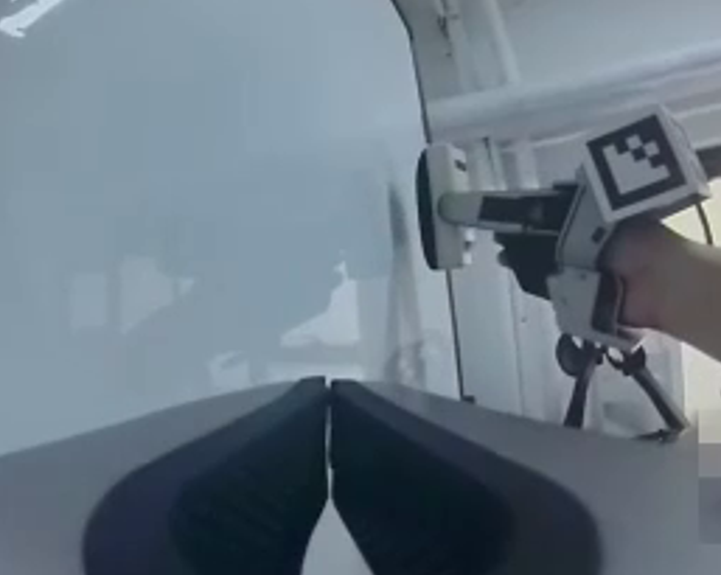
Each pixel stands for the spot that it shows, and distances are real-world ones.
Between pixel (32,245) and pixel (680,102), the distance is 269.6 cm.
The Euclidean distance from pixel (37,54) to pixel (458,136) measures 209.1 cm.
The distance from pixel (127,346) to pixel (211,85) is 11.2 cm.
In this image, the depth of pixel (32,245) is roughly 9.3 cm.
